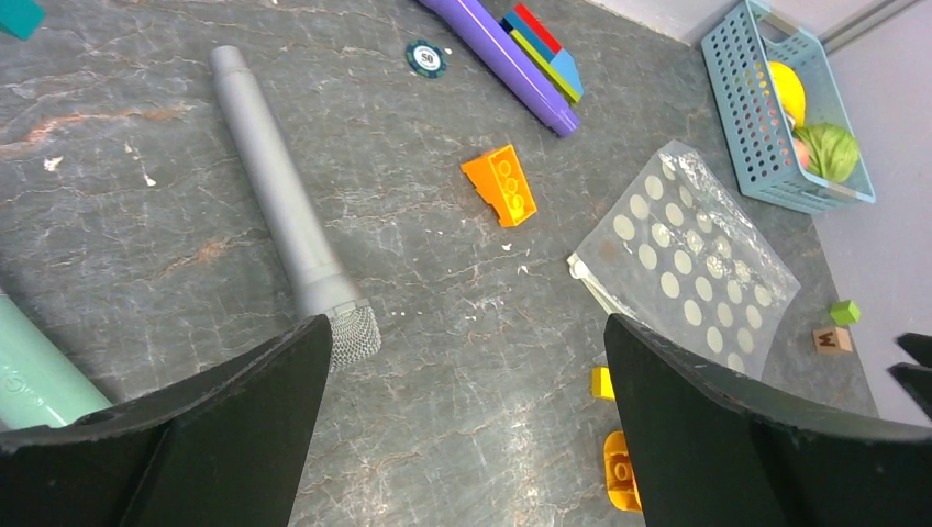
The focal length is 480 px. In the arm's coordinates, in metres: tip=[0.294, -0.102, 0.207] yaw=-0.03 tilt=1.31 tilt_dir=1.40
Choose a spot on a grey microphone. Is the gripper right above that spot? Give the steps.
Grey microphone: at (280, 209)
Where the gripper would land: (326, 394)
Gap right in the image ≈ -0.048 m
Gap up in the image ≈ 0.109 m
Image right, in the arm's axes = (cos(yaw), sin(yaw)) = (cos(-0.03), sin(-0.03)) = (1.000, -0.030)
Image up, in the arm's axes = (-sin(yaw), cos(yaw)) = (0.030, 1.000)
Move = gap right · image right + gap up · image up = -0.048 · (1.000, -0.030) + 0.109 · (0.030, 1.000) = (-0.045, 0.110) m
Target = tip + move = (0.294, -0.102) + (-0.045, 0.110) = (0.249, 0.008) m
Length of the move = √((-0.045)² + 0.110²) = 0.119 m
Lined up (within 0.02 m)? 0.119 ≥ 0.02, so no
